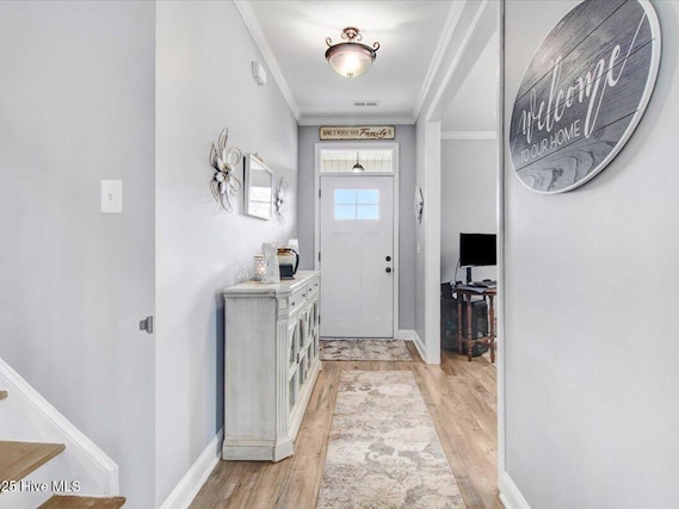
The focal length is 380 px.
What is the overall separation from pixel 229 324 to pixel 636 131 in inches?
72.6

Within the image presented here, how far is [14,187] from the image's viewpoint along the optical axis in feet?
4.98

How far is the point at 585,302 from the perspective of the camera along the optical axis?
1.08 meters

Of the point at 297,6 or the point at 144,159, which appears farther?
the point at 297,6

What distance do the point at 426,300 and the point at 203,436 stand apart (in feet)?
8.04

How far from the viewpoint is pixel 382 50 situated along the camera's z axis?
2.94 m

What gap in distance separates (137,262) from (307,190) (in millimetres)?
3327

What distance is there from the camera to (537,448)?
1366 mm

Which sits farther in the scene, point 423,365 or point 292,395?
point 423,365

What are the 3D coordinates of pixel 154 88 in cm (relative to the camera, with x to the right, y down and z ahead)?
(-70, -63, 145)

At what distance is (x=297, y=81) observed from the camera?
3548 mm

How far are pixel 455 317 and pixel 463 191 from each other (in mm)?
1544

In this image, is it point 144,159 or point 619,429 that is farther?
point 144,159

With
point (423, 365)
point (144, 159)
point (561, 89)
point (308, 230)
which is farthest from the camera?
point (308, 230)

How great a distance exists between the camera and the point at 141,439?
57.5 inches

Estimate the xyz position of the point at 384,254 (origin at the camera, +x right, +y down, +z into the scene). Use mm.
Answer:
(563, 1, 4635)

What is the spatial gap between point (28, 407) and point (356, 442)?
5.09 feet

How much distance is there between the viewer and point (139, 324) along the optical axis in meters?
1.46

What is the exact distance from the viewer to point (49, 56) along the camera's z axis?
1.49 meters

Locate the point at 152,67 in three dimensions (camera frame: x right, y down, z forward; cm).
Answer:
(-70, -71, 145)

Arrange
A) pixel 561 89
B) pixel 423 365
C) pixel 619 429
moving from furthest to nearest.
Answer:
pixel 423 365
pixel 561 89
pixel 619 429

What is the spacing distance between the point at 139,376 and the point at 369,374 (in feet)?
7.42

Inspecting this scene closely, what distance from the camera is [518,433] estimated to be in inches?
60.3
